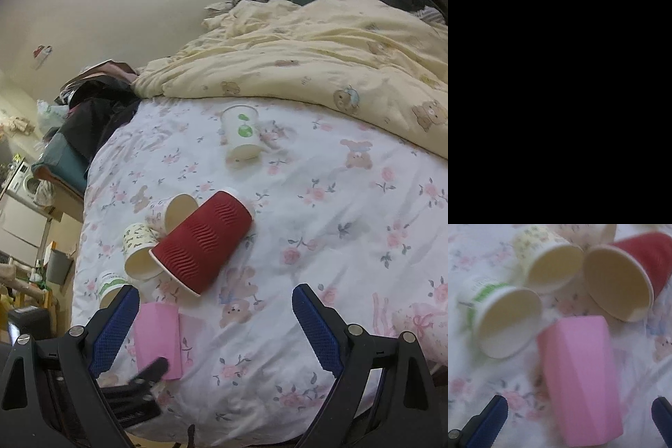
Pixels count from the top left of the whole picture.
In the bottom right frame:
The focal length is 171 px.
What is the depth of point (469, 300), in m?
0.126
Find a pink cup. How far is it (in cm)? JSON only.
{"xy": [581, 379], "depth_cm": 11.6}
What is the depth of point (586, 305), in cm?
19.9
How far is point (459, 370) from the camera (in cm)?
15.8
